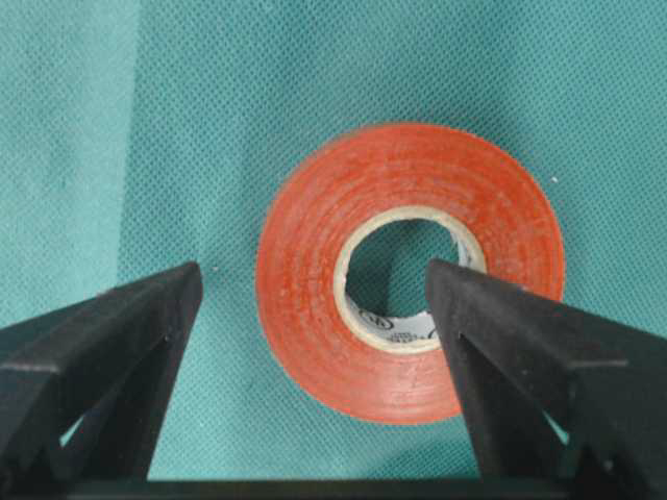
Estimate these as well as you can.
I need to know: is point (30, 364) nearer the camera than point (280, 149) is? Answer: Yes.
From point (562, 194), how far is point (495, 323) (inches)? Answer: About 2.2 inches.
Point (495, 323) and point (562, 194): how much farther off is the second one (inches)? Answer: About 1.6 inches.
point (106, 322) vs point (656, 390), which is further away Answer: Point (106, 322).
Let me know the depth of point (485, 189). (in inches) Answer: About 5.7 inches.
